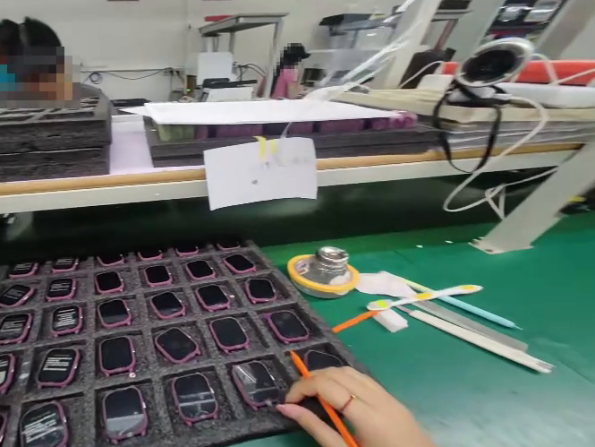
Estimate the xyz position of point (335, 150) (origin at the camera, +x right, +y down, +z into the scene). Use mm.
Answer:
(44, -127, 430)

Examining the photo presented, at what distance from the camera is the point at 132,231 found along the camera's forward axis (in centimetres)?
61.7

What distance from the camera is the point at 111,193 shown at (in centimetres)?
26.8

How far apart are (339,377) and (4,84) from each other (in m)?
1.126

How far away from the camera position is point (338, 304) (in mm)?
500

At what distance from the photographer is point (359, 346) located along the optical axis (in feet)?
1.432

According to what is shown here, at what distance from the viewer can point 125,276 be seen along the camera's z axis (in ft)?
1.255

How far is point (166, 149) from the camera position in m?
0.307

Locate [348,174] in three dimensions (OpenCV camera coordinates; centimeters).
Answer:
(6.4, -9.3, 48.1)

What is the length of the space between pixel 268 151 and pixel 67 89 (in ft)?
2.622

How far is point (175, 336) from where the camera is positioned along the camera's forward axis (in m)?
0.326

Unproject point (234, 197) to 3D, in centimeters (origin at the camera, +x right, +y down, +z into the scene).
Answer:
(-7.2, -4.3, 35.7)

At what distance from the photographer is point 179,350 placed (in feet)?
1.019

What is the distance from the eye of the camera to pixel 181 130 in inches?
12.59

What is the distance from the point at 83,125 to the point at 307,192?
278mm
